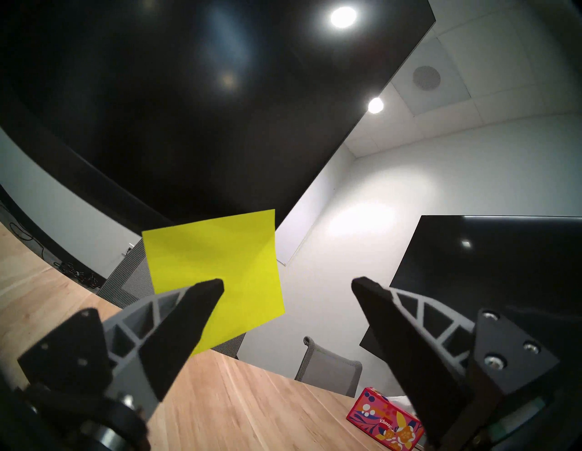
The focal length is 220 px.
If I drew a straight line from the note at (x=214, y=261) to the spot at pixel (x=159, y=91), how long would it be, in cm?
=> 8.9
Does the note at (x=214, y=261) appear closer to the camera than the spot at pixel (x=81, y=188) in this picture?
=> no
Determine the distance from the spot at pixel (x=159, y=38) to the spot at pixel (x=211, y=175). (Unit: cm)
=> 6.5
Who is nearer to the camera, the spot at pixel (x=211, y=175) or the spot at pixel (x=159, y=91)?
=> spot at pixel (x=159, y=91)
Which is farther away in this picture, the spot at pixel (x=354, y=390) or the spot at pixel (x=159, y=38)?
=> spot at pixel (x=354, y=390)
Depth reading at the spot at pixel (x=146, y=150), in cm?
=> 8.9
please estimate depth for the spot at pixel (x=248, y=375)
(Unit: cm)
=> 54.7
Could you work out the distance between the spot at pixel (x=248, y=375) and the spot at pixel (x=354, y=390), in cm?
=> 76.8
